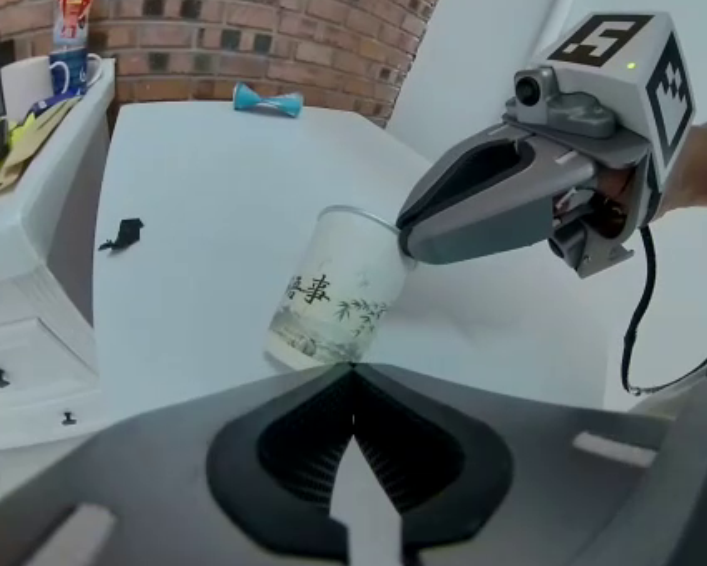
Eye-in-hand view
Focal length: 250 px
Could you estimate how far the cup seen at column 338, row 290 is from the camera (inches)? Round it.
Close to 5 inches.
Which is farther away in this picture, the spot at column 466, row 360 or the spot at column 187, row 372?
I'd go with the spot at column 466, row 360.
How far away from the viewer does the spot at column 486, row 222 sit (inches)? Round it.
Looks like 4 inches.
Which is nearer to us in this shot, the spot at column 428, row 35 or the spot at column 243, row 112?
That would be the spot at column 243, row 112.
Give me the range from the camera to the spot at column 148, row 232. Report lengths in inches. Round it.
Depth: 7 inches.
How far from the camera would you say the spot at column 245, row 260 is (inches)? Round it.
I'd say 8 inches.
